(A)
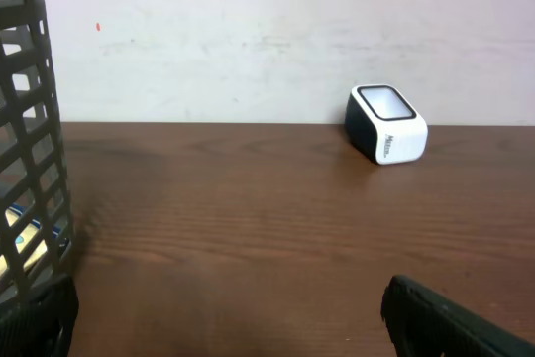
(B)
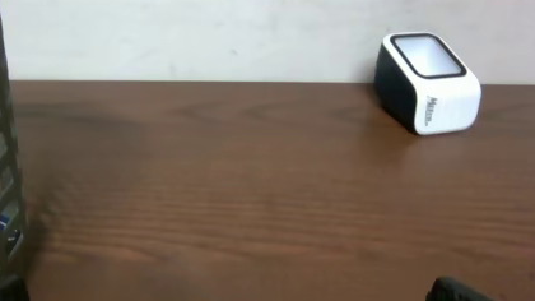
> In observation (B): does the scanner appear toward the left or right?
right
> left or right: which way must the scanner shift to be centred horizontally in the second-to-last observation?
left
